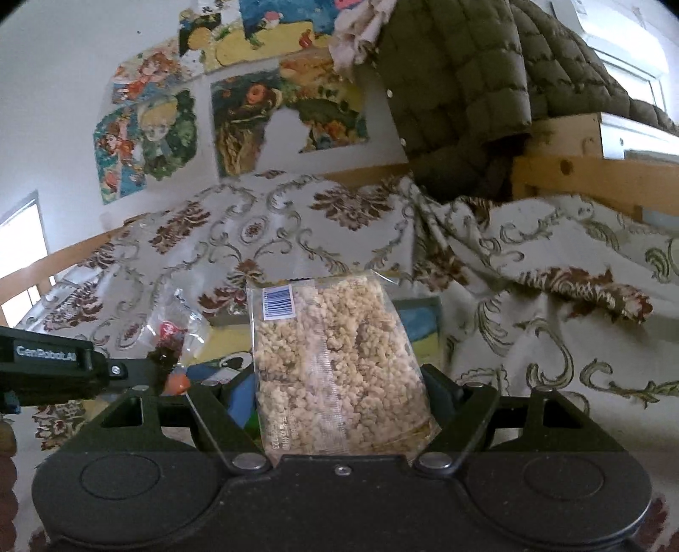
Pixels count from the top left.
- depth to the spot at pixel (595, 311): 8.3 in
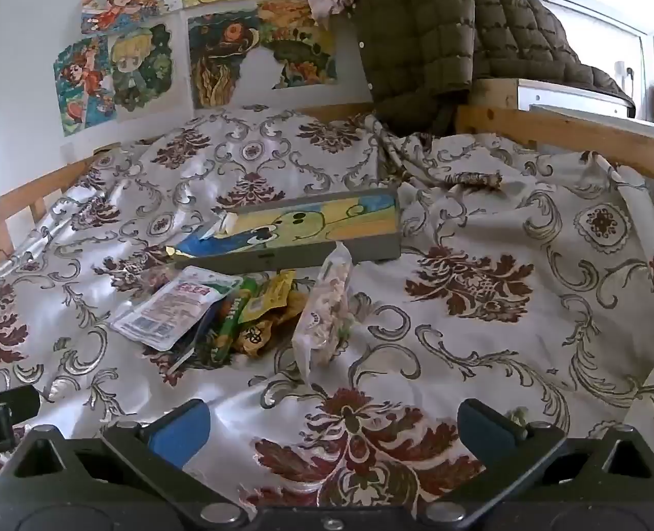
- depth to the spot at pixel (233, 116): 40.1 in
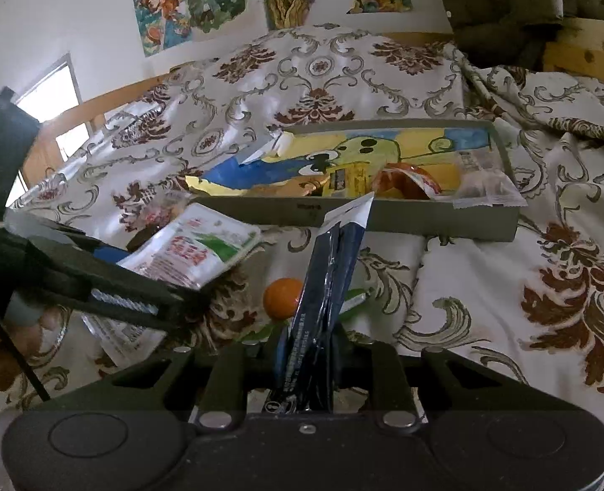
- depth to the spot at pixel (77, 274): 4.3 in
